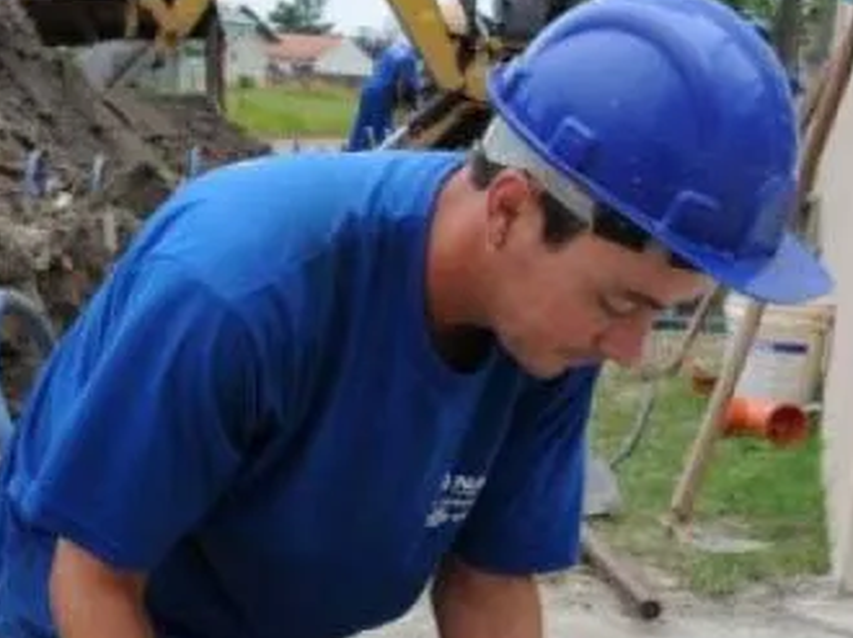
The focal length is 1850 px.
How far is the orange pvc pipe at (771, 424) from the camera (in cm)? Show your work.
Opposite edges: (722, 416), (811, 428)
Real size ≈ 38.8 cm
Size in pixels = √((811 - 722)² + (428 - 416)²) = 90 px
Distance = focal length · real size / size in pixels = 1850 · 38.8 / 90 = 797.6 cm
